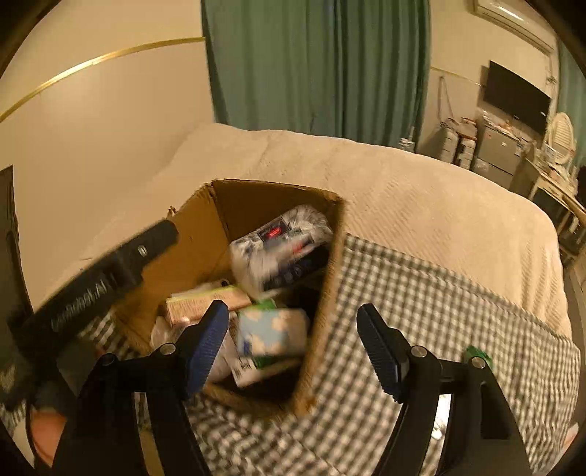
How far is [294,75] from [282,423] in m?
1.848

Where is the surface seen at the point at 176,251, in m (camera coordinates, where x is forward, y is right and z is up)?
(0.302, -0.171, -0.009)

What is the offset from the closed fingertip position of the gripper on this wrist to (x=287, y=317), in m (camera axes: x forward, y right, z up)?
(0.100, -0.007, -0.040)

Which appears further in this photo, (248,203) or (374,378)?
(248,203)

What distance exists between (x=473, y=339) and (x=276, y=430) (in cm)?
33.8

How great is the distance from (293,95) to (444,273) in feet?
5.301

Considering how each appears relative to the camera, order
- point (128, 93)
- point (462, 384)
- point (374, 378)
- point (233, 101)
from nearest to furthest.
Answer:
point (462, 384)
point (374, 378)
point (128, 93)
point (233, 101)

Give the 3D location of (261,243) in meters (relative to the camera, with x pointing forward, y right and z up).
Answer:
(0.269, -0.037, 0.002)

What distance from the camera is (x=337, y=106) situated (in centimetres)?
202.9

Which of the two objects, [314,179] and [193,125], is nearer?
[314,179]

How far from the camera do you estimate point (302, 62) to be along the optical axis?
1.334m

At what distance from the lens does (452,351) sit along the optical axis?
263 millimetres

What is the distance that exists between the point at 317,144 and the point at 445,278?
504 mm

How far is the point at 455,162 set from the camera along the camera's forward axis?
1390 millimetres

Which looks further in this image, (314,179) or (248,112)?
(248,112)

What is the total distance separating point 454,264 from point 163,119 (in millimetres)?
1017

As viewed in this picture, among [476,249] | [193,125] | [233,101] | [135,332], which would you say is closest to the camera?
[135,332]

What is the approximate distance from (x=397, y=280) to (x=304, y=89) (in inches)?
68.68

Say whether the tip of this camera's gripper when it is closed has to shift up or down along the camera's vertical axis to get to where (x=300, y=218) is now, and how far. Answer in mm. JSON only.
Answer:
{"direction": "up", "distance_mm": 71}

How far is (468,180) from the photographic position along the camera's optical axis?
1.493 feet

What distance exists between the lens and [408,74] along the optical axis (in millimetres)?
1462

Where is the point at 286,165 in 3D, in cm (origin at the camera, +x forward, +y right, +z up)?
(56.5, -1.7, 20.8)

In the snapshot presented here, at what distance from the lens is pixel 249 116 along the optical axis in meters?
1.152

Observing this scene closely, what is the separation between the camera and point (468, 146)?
4.064 ft

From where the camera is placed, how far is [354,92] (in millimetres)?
1879

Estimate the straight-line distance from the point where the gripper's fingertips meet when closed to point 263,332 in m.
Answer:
0.107

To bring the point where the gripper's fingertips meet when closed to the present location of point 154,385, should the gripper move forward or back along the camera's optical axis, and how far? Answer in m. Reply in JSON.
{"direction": "back", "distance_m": 0.070}
